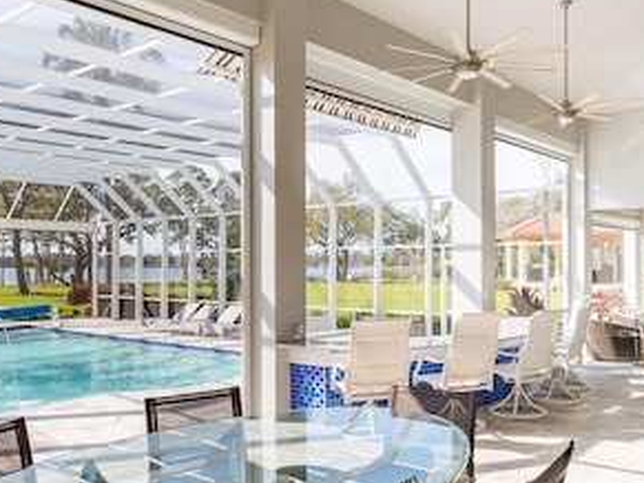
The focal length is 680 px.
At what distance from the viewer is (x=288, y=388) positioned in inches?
209

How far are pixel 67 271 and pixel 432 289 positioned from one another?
9.04 meters

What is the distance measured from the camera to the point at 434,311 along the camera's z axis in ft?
37.8

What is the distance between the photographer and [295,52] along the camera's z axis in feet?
17.9

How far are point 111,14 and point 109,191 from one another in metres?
11.3

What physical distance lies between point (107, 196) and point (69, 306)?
270cm

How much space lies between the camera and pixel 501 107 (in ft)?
27.5

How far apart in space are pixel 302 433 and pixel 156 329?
11.8m

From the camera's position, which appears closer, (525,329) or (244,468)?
(244,468)

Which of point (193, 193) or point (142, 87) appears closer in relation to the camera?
point (142, 87)

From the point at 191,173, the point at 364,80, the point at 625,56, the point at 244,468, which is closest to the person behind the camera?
the point at 244,468

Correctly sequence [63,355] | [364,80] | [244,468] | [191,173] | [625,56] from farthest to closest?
1. [191,173]
2. [63,355]
3. [625,56]
4. [364,80]
5. [244,468]

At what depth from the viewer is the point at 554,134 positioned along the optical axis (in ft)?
32.2

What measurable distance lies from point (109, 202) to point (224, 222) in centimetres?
344

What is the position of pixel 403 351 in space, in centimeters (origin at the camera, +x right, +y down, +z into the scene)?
(64, 85, 521)

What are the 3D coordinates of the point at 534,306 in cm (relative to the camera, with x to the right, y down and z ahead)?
(345, 107, 1085)

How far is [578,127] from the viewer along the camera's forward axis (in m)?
10.5

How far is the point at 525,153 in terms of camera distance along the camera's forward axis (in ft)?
35.3

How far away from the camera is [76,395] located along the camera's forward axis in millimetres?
7898

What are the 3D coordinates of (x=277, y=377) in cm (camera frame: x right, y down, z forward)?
(-33, 105, 525)

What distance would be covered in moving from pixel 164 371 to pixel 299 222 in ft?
18.1

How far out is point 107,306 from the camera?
16.2 metres

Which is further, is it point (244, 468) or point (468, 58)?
point (468, 58)
